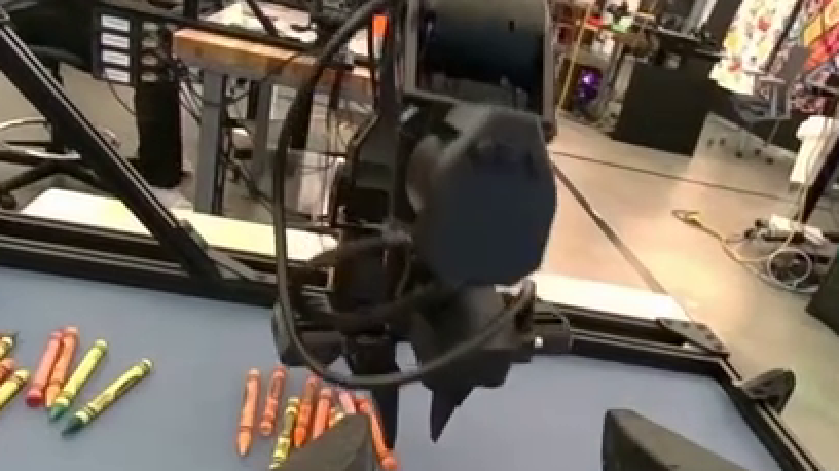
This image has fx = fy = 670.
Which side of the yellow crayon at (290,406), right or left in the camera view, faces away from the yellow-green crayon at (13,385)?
Right.
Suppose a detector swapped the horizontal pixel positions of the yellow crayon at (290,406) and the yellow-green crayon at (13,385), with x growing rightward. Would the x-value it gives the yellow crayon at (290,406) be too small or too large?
Too small.
